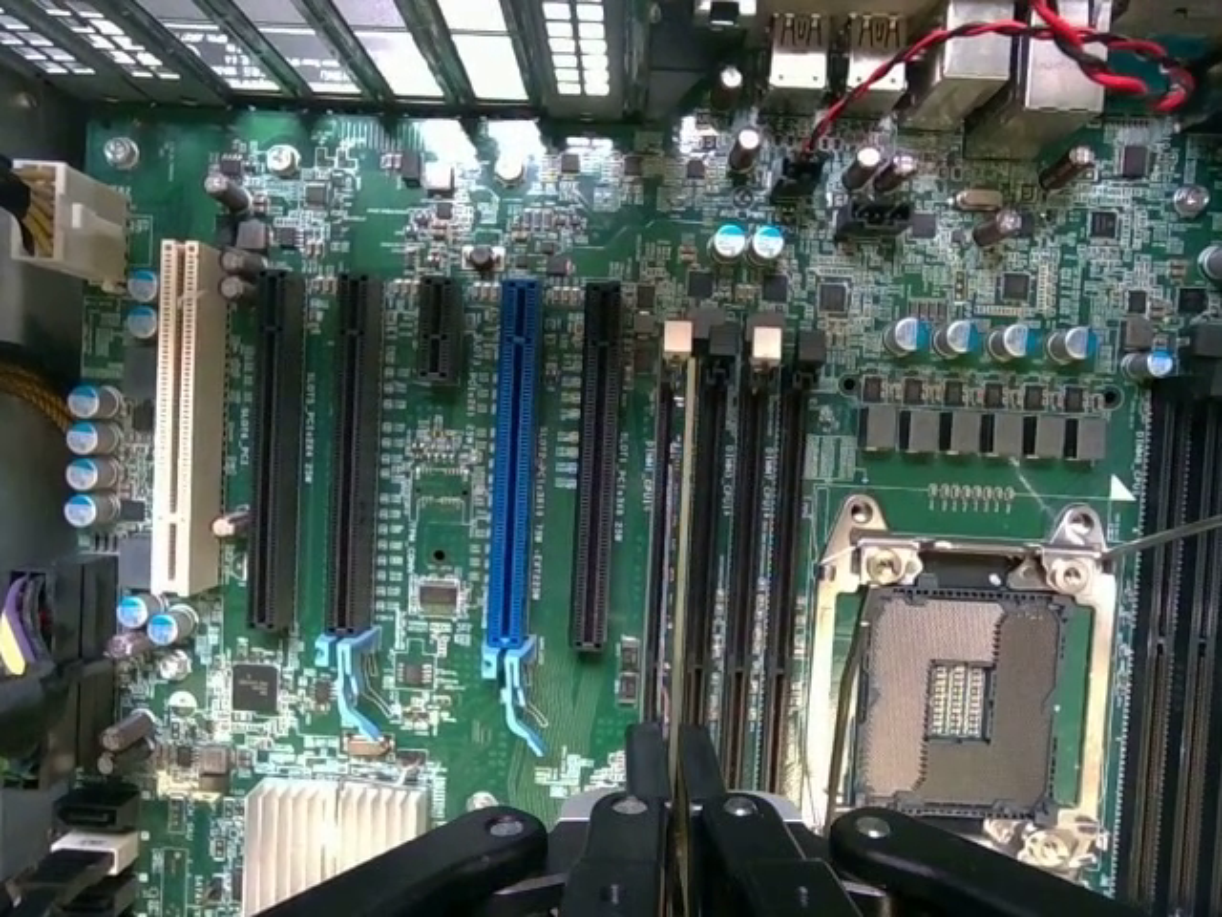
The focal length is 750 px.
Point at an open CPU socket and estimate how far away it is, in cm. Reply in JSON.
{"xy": [955, 669], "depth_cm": 19.1}
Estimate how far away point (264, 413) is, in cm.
18.7
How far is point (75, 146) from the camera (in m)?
0.192
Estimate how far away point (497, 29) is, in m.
0.152
